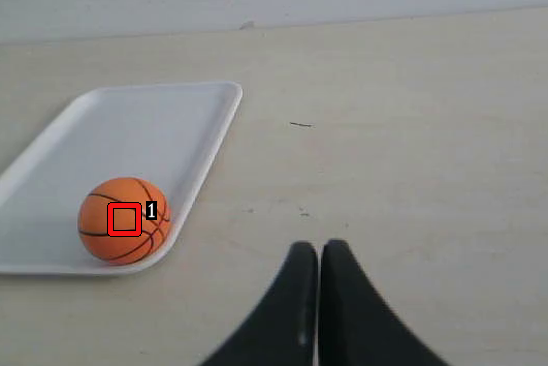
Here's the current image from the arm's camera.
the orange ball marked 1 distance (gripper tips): 0.254 m.
